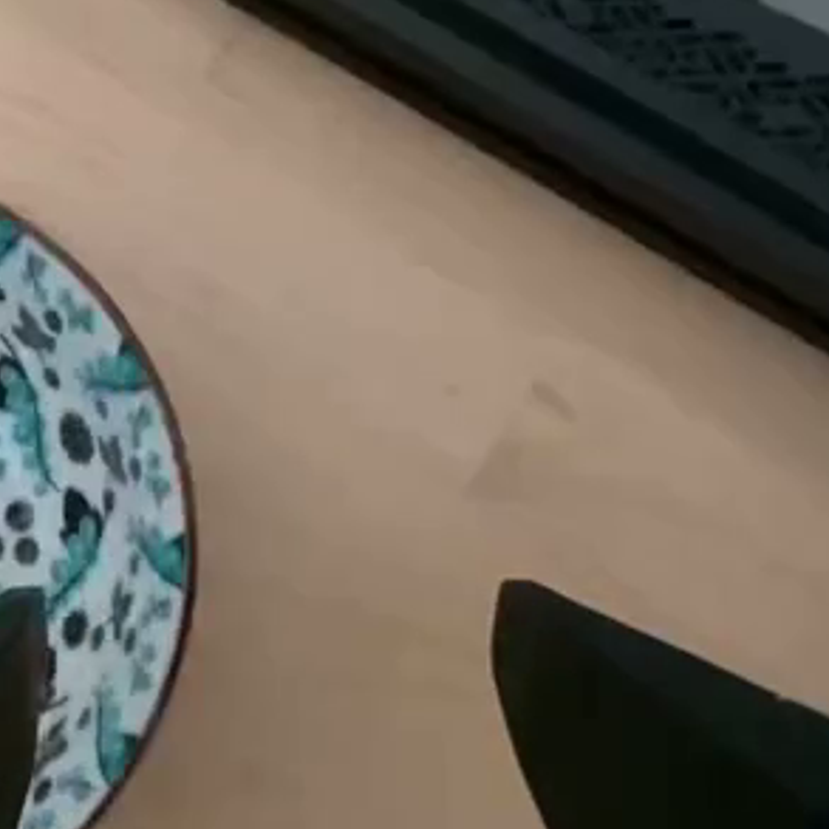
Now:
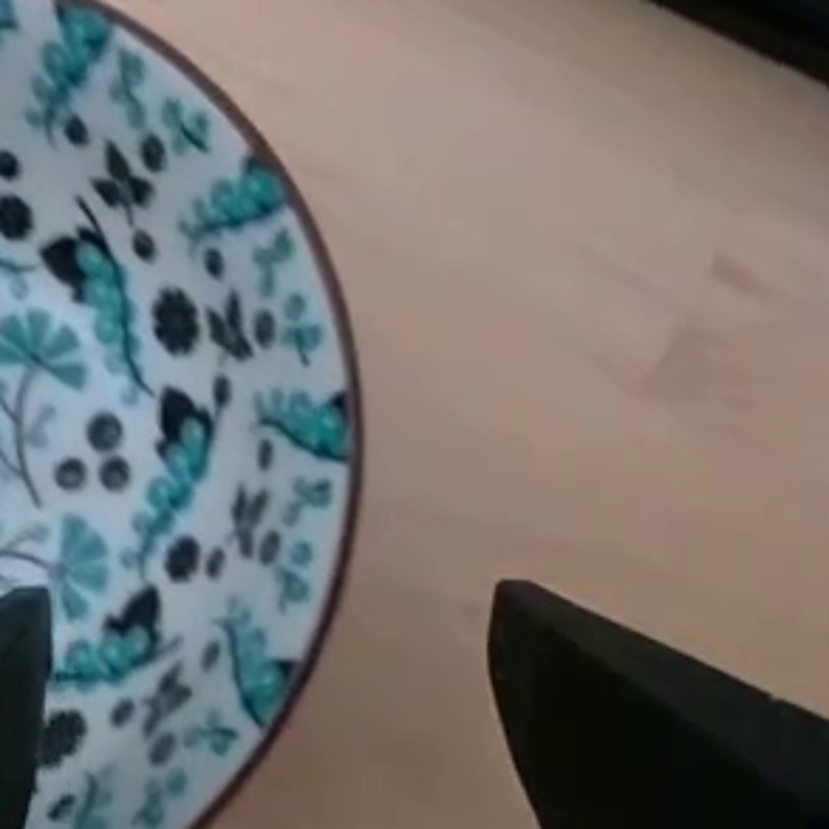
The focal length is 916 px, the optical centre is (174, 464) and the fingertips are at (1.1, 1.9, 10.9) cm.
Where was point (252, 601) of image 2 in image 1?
[115, 680]
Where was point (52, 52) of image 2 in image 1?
out of view
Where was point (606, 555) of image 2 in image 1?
[422, 626]
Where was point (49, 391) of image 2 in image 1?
out of view
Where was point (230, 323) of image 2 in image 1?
[114, 453]
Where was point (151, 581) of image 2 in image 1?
[51, 643]
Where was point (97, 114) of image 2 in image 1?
[12, 286]
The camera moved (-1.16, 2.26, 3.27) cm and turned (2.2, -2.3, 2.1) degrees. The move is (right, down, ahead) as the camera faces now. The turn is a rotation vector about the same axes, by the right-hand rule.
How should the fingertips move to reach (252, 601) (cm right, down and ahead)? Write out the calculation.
Match in image 1: (115, 680)
Lens distortion: small
Corrected for the turn = (115, 680) rotated by (-2.2, 2.3, -2.1) degrees = (160, 718)
Parallax in y = 718 − 601 = 117 px
Pixels from centre = 718 − 464 = 254 px
Depth = (focal length × move down − pixels from centre × move ahead) ÷ parallax = (916 × 2.26 − 254 × 3.27) ÷ 117 = (2070.16 − 830.58) ÷ 117 = 1239.58 ÷ 117 = 10.6 cm
Right of the camera = (x − centre x) × depth ÷ focal length = (252 − 174) × 10.6 ÷ 916 = 0.9 cm
Down from the camera = (y − centre y) × depth ÷ focal length = (601 − 464) × 10.6 ÷ 916 = 1.6 cm
From the fingertips = (right, down, depth) − fingertips = (0.9, 1.6, 10.6) − (1.1, 1.9, 10.9) = (-0.2, -0.3, -0.3) cm
Is that point where the fingertips would close? yes
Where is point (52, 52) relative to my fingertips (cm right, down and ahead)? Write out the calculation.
Match in image 1: out of view, so can't triangulate
Estimated depth ≈ 11.3 cm
Right of the camera = (x − centre x) × depth ÷ focal length = (52 − 174) × 11.3 ÷ 916 = -1.5 cm
Down from the camera = (y − centre y) × depth ÷ focal length = (52 − 464) × 11.3 ÷ 916 = -5.1 cm
From the fingertips = (right, down, depth) − fingertips = (-1.5, -5.1, 11.3) − (1.1, 1.9, 10.9) = (-2.6, -7.0, 0.4) cm
Is that point where the fingertips would close? no
